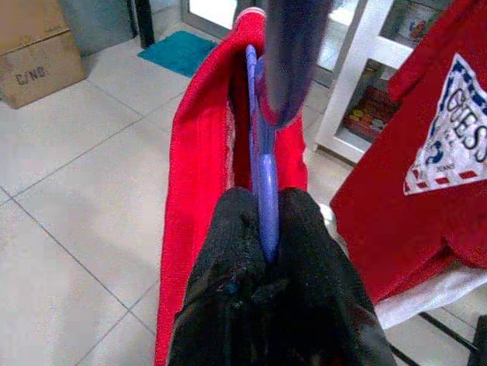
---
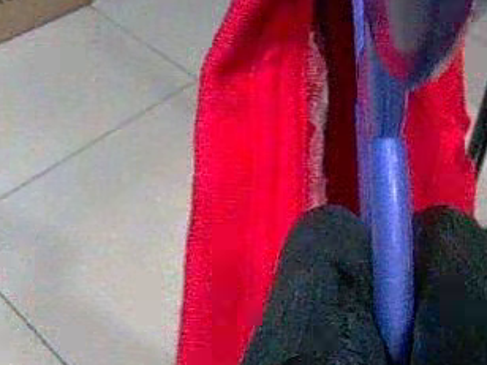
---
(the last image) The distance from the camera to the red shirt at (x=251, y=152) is 141 mm.
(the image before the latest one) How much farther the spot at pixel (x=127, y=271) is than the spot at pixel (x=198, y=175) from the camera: 730 mm.
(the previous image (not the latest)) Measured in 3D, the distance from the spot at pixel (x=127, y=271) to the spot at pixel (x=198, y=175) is 830 mm.
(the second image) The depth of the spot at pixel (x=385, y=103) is 72 mm.
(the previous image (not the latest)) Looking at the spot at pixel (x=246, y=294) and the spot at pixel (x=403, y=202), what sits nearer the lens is the spot at pixel (x=246, y=294).
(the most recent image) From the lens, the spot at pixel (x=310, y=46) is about 141 mm away.
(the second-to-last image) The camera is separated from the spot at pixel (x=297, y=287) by 62 mm.
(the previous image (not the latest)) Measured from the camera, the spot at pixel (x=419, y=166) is 504 mm away.
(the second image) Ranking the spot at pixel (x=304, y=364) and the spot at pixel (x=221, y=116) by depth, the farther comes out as the spot at pixel (x=221, y=116).
